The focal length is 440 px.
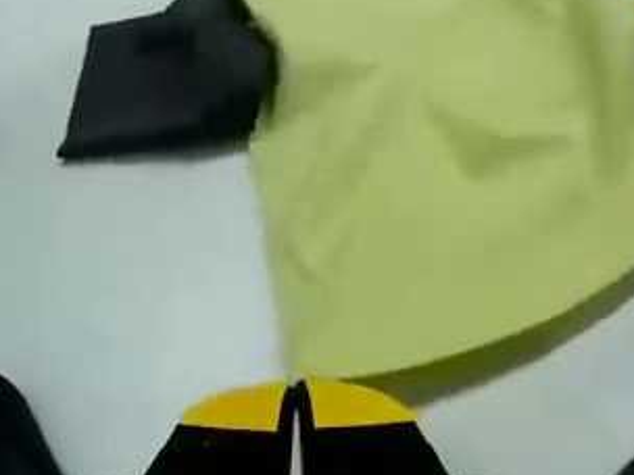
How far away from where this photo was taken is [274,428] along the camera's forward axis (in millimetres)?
84

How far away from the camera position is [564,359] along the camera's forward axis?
0.519ft

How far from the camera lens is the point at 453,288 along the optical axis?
0.175 metres

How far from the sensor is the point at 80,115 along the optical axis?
9.25 inches

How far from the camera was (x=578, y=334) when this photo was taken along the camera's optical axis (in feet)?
0.534

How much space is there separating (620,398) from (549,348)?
43 millimetres

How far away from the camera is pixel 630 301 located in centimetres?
16.6

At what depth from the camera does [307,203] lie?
0.199 meters

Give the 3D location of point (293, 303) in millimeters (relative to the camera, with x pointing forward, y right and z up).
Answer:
(177, -10, -27)

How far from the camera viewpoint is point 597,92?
211 millimetres

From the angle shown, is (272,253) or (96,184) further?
(96,184)

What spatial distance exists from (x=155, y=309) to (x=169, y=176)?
0.072 metres

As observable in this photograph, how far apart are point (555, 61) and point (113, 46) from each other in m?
0.303

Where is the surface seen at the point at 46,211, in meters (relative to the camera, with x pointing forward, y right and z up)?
(0.208, -0.146, 0.011)

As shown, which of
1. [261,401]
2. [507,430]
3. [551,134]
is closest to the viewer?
[261,401]

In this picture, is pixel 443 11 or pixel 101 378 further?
pixel 443 11

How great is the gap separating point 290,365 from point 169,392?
0.050 m

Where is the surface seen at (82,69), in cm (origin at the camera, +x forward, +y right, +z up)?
(26.0, -16.3, 11.4)

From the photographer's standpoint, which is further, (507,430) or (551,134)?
(551,134)

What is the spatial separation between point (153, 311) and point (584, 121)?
0.810 ft

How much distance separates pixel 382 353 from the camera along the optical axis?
0.162m

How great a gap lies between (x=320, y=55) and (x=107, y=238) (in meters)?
0.159

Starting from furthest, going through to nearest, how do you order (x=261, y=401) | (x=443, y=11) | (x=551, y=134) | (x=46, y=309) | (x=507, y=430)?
(x=443, y=11) > (x=551, y=134) > (x=46, y=309) > (x=507, y=430) > (x=261, y=401)
